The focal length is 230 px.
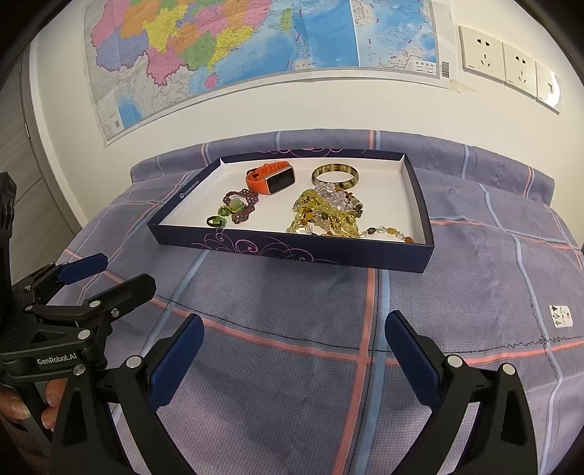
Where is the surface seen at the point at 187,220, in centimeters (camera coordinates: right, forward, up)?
(-13.8, 26.7, 4.2)

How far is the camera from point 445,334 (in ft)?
0.40

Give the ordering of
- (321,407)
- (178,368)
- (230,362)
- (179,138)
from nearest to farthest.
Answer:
(178,368)
(321,407)
(230,362)
(179,138)

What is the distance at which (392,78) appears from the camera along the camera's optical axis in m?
0.25

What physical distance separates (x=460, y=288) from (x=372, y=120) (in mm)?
298

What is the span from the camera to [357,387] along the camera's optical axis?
0.11 m

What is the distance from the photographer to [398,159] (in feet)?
0.87

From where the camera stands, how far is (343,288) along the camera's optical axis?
0.542 ft

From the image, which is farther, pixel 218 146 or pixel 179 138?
pixel 179 138

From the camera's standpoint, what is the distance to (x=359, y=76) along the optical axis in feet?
0.86

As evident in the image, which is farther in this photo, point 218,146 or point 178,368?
point 218,146

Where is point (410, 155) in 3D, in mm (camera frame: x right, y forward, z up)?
(190, 303, 158)

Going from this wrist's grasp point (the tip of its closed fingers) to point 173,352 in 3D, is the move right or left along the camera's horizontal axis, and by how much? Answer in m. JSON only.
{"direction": "left", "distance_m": 0.048}

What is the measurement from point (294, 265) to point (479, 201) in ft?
0.83

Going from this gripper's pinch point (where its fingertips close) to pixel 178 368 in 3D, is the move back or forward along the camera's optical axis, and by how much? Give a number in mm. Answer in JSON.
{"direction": "back", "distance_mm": 55}

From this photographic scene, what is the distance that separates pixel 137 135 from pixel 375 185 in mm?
619

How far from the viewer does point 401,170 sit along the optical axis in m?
0.27

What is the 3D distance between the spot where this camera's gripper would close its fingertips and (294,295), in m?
0.04

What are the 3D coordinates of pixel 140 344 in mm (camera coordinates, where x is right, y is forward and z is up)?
(-131, 148, -79)

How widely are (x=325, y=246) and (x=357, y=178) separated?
0.14 metres

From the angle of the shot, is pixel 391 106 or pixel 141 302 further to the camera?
pixel 391 106

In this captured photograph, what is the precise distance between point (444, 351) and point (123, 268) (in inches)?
13.32

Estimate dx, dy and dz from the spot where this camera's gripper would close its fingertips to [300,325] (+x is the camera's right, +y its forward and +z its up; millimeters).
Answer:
(4, 20, -14)

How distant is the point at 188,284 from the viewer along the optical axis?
0.19 metres

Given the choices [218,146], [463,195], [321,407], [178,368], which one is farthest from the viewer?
[218,146]

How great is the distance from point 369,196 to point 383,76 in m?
0.22

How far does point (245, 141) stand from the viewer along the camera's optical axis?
38.3 cm
